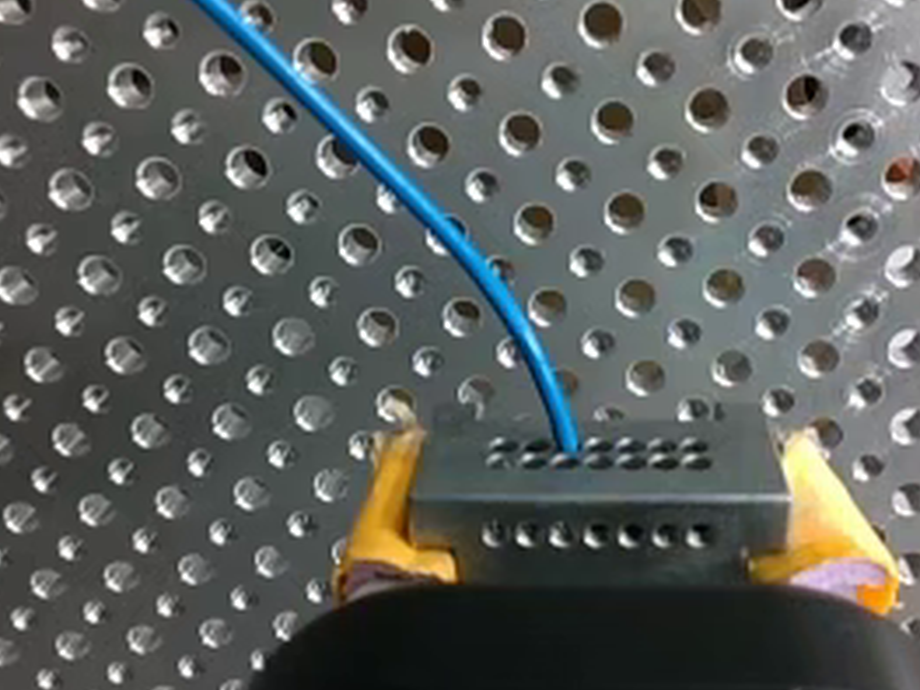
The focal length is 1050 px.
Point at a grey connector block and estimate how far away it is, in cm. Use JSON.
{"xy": [645, 509], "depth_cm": 11.0}
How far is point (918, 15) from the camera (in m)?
0.212
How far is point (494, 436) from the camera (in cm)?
12.4
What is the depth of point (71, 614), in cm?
27.7
